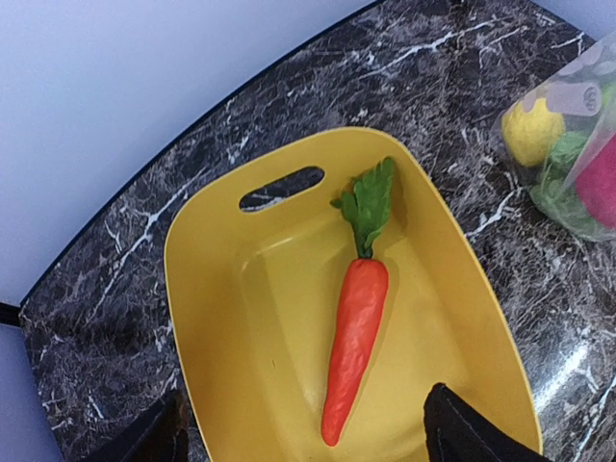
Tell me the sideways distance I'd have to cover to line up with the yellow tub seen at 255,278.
0.050 m to the left
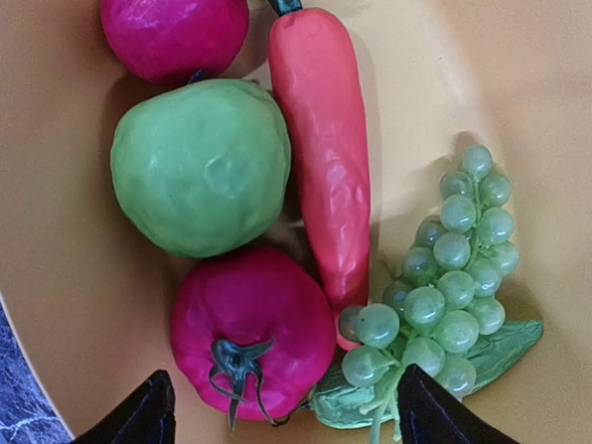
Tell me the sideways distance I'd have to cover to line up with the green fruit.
0.029 m to the left
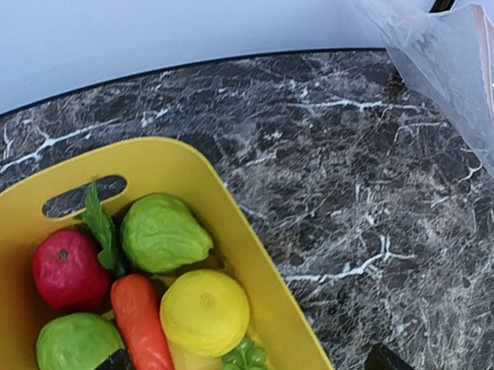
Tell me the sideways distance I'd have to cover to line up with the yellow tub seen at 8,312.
0.188 m to the left
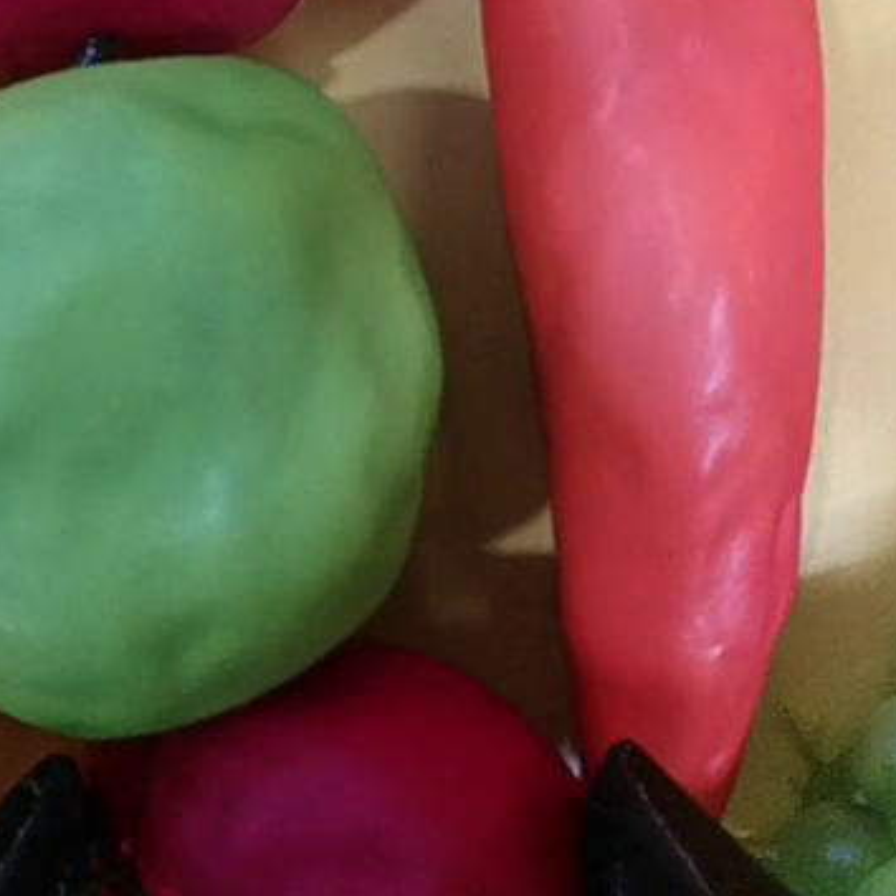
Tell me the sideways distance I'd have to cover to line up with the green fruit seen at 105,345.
0.019 m to the left
